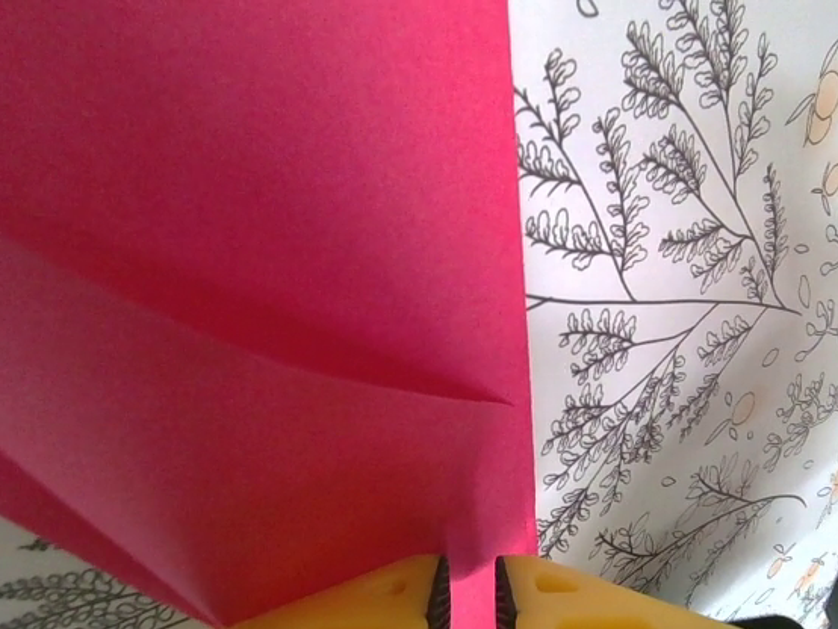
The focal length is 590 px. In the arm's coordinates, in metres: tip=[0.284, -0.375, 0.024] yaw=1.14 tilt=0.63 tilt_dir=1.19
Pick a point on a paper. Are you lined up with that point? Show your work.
Paper: at (247, 303)
Going straight down, the gripper lands at: (457, 564)
Offset right in the picture ~ -0.025 m
Offset up in the picture ~ 0.050 m
Picture right, in the arm's axes = (cos(yaw), sin(yaw)) = (cos(1.14), sin(1.14)) = (0.418, 0.909)
Picture up, in the arm's axes = (-sin(yaw), cos(yaw)) = (-0.909, 0.418)
Move = offset right * picture right + offset up * picture up = -0.025 * (0.418, 0.909) + 0.050 * (-0.909, 0.418) = (-0.056, -0.002) m
New position = tip + move = (0.284, -0.375) + (-0.056, -0.002) = (0.228, -0.377) m
Length of the move = sqrt((-0.056)**2 + (-0.002)**2) = 0.056 m
Lined up (within 0.02 m)? 0.056 >= 0.02, so no
